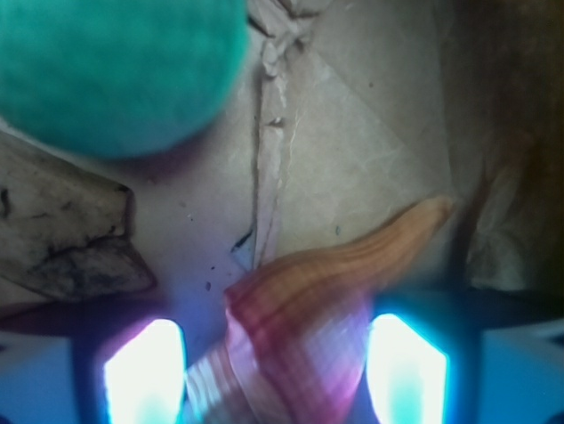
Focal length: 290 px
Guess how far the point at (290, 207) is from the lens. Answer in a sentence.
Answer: The point at (290, 207) appears at a camera distance of 7.5 cm.
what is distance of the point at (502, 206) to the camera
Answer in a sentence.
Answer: The depth at the point at (502, 206) is 8.0 cm.
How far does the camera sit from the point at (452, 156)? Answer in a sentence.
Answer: The camera sees the point at (452, 156) at a depth of 8.4 cm.
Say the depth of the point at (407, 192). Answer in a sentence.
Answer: The point at (407, 192) lies at roughly 8.2 cm from the camera.
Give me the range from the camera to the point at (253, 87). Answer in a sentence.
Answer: Measured from the camera, the point at (253, 87) is 6.9 cm away.
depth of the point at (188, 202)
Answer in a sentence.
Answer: The point at (188, 202) has a depth from the camera of 7.1 cm.
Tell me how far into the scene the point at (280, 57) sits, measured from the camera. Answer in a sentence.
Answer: Relative to the camera, the point at (280, 57) sits at a depth of 6.7 cm.
